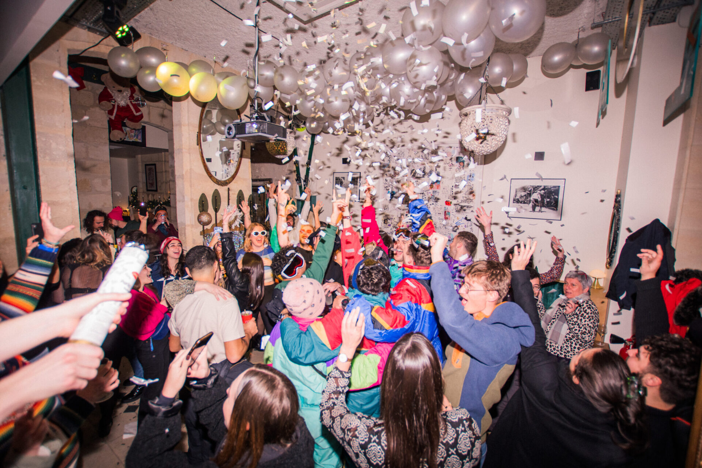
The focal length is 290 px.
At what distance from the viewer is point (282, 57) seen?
160 inches

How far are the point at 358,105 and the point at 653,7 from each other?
288cm

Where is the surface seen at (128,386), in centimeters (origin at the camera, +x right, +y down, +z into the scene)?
(-208, 143, 269)

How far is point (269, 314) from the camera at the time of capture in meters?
2.02

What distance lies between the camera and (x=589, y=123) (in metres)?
3.55

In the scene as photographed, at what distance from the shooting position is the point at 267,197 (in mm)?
6523

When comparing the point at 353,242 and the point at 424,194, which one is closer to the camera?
the point at 353,242

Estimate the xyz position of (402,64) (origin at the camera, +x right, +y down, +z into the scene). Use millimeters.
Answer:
(497, -1656, 2795)

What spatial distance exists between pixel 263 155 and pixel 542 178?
226 inches

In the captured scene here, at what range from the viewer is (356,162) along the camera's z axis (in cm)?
531

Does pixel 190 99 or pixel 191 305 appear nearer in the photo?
pixel 191 305

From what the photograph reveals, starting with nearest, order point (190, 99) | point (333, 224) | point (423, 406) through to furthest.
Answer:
1. point (423, 406)
2. point (333, 224)
3. point (190, 99)

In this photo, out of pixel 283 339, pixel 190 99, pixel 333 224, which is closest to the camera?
pixel 283 339

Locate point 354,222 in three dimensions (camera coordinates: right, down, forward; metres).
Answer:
(0.07, -0.22, 5.45)

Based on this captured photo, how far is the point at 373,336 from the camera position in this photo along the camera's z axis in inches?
57.5

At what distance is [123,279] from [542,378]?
61.9 inches

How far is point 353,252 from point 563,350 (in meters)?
1.73

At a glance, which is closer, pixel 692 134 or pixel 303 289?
pixel 303 289

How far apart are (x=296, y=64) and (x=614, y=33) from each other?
386 cm

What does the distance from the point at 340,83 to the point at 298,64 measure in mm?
1300

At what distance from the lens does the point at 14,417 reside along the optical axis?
745 mm

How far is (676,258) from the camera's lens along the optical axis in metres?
2.42

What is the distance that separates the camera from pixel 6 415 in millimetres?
579
